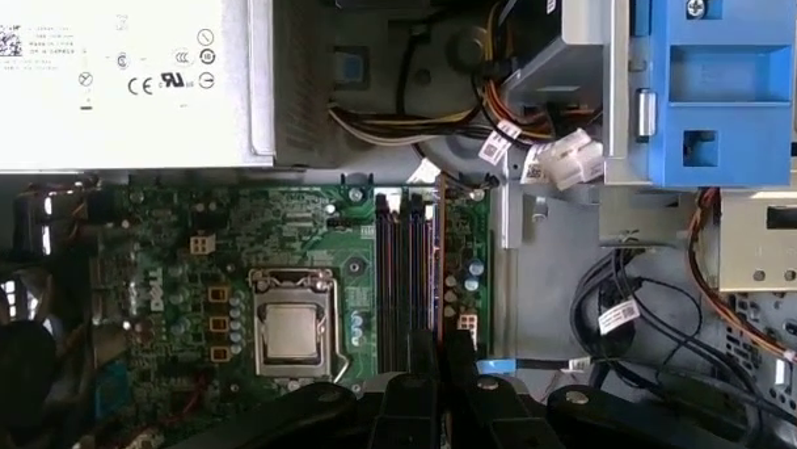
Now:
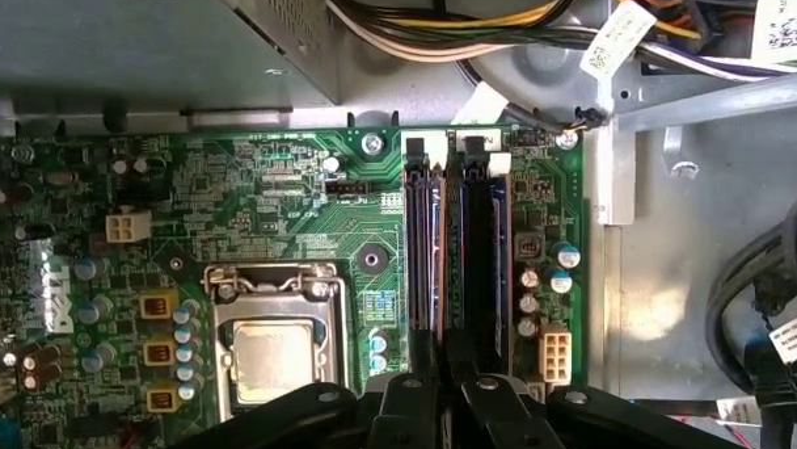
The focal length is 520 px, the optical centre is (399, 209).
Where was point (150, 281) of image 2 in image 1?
[213, 278]
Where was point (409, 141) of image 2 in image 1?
[378, 195]
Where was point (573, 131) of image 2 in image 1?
[481, 190]
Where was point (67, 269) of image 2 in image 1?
[160, 270]
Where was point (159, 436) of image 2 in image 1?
[216, 378]
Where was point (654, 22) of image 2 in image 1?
[521, 132]
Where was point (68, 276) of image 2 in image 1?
[161, 274]
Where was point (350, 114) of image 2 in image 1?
[342, 175]
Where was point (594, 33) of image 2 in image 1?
[490, 132]
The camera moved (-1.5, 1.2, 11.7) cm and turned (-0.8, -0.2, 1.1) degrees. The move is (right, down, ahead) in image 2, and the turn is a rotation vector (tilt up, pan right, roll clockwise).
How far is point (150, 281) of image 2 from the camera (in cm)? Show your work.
In image 1: (213, 278)
Lens distortion: small
Corrected for the turn = (213, 278) rotated by (0.8, 0.2, -1.1) degrees = (217, 274)
Shift in x = 217 - 150 = 67 px
Pixels from centre = 217 - 399 = -182 px
Depth = (focal length * move right - pixels from centre * move ahead) / shift = (520 * (-1.5) - (-182) * 11.7) / 67 = (-780 - (-2129.4)) / 67 = 1349.4 / 67 = 20.1 cm
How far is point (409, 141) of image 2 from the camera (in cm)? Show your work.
In image 1: (378, 195)
Lens distortion: small
Corrected for the turn = (378, 195) rotated by (0.8, 0.2, -1.1) degrees = (379, 188)
Shift in y = 188 - 141 = 47 px
Pixels from centre = 188 - 209 = -21 px
Depth = (focal length * move down - pixels from centre * move ahead) / shift = (520 * 1.2 - (-21) * 11.7) / 47 = (624 - (-245.7)) / 47 = 869.7 / 47 = 18.5 cm
